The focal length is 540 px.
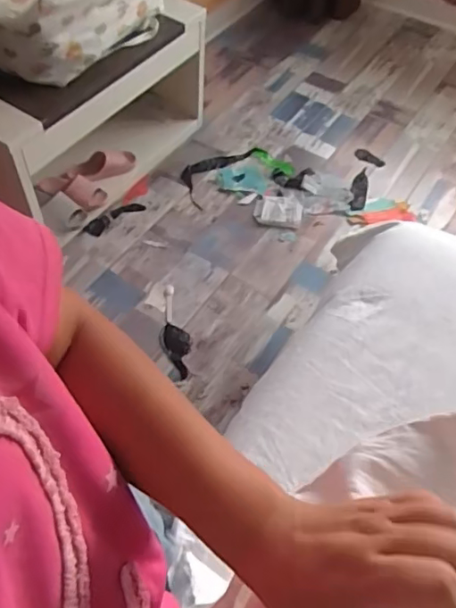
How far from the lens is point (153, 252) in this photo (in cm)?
186.0

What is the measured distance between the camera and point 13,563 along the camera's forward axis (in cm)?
26.2

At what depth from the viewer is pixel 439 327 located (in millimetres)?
1044

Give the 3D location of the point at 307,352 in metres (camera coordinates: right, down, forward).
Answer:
(0.149, 0.090, 1.030)

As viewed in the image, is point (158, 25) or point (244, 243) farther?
point (244, 243)

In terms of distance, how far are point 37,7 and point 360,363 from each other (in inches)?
45.90

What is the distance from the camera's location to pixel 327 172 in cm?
207.2

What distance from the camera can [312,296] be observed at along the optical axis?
172.5 centimetres

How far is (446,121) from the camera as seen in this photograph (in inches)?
88.47

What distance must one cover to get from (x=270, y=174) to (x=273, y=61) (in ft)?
2.479

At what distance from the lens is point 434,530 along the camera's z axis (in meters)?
0.286

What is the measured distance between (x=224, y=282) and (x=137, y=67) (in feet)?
2.359

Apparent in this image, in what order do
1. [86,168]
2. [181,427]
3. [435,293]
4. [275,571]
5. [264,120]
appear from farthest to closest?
[264,120], [86,168], [435,293], [181,427], [275,571]

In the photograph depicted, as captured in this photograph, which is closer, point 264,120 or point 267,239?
point 267,239

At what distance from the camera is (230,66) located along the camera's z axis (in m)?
2.374

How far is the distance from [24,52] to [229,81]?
1.088m

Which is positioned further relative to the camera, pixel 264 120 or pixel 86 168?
pixel 264 120

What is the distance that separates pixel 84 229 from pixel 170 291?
15.67 inches

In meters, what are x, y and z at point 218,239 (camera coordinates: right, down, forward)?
(-0.035, -0.228, 1.907)

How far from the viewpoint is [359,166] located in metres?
2.094

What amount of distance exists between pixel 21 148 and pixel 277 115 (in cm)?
115.4

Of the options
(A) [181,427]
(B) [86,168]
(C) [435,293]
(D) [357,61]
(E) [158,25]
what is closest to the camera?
(A) [181,427]

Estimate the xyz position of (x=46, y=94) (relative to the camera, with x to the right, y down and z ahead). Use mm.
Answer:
(-510, -591, 1489)
